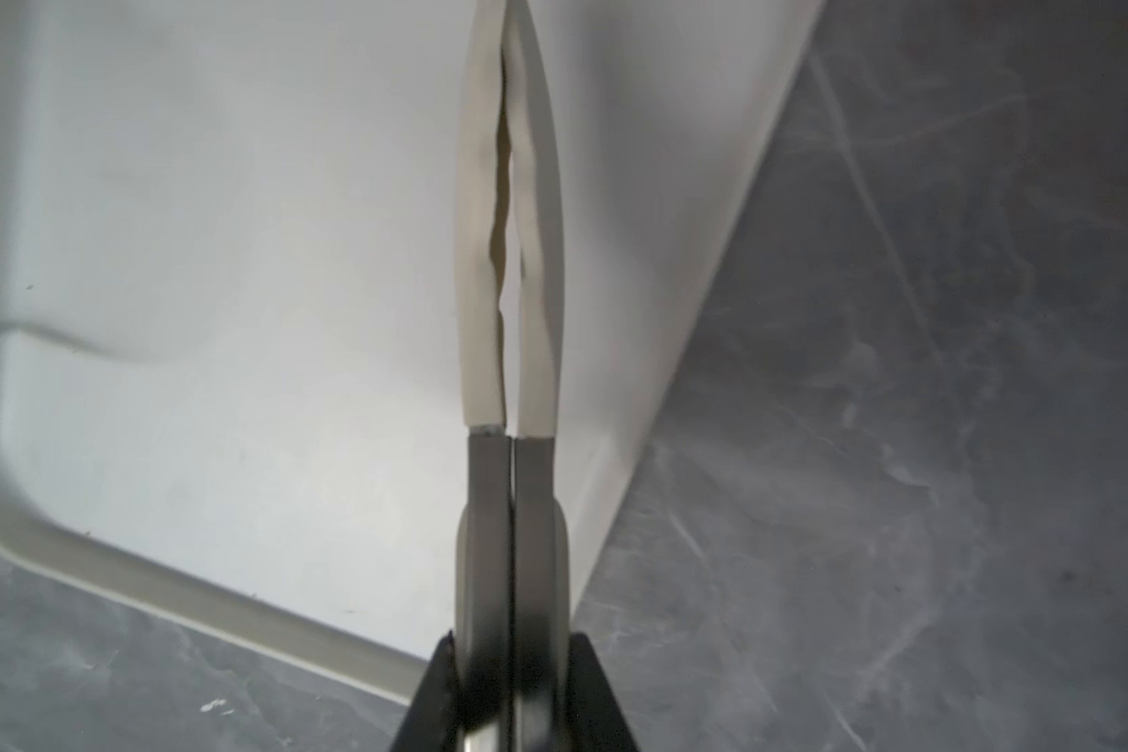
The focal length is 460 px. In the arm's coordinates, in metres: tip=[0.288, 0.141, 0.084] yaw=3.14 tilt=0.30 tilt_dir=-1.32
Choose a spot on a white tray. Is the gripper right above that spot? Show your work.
White tray: at (215, 466)
Going straight down, the gripper lands at: (503, 659)
Gap right in the image ≈ -0.108 m
Gap up in the image ≈ 0.016 m
Image right, in the arm's axes = (cos(yaw), sin(yaw)) = (cos(3.14), sin(3.14)) = (-1.000, 0.002)
Image up, in the arm's axes = (-sin(yaw), cos(yaw)) = (-0.002, -1.000)
Move = gap right · image right + gap up · image up = -0.108 · (-1.000, 0.002) + 0.016 · (-0.002, -1.000) = (0.108, -0.016) m
Goal = tip + move = (0.288, 0.141) + (0.108, -0.016) = (0.396, 0.125) m
Distance to move = √(0.108² + (-0.016)²) = 0.109 m
Lined up (within 0.02 m)? 0.109 ≥ 0.02, so no
